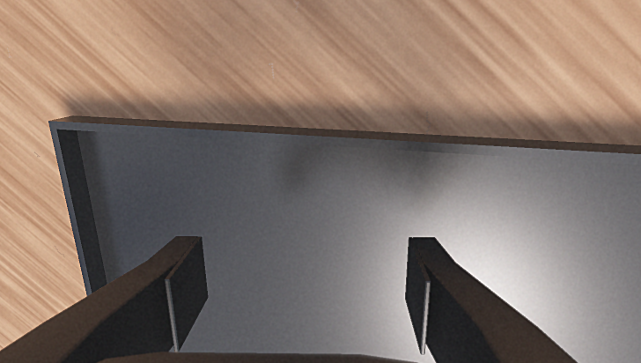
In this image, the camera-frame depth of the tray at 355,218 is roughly 16.7 centimeters.
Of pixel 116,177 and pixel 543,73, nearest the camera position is pixel 543,73.
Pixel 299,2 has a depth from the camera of 14.9 centimeters.
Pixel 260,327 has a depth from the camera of 19.7 centimeters.
